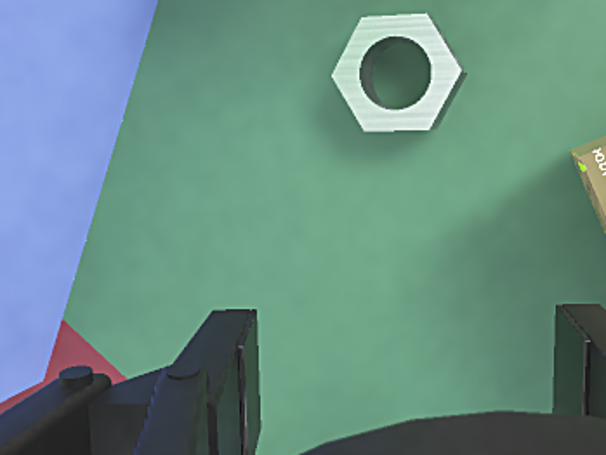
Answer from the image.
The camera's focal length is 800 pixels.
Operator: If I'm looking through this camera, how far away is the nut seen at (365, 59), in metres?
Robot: 0.226 metres.
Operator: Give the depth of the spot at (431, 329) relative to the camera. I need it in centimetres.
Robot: 24.4 centimetres.
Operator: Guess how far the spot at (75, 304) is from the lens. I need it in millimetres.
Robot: 279 millimetres.
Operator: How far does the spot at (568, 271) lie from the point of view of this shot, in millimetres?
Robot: 230 millimetres.
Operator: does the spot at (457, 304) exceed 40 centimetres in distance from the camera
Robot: Nope.
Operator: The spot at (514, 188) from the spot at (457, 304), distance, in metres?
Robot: 0.039 metres.
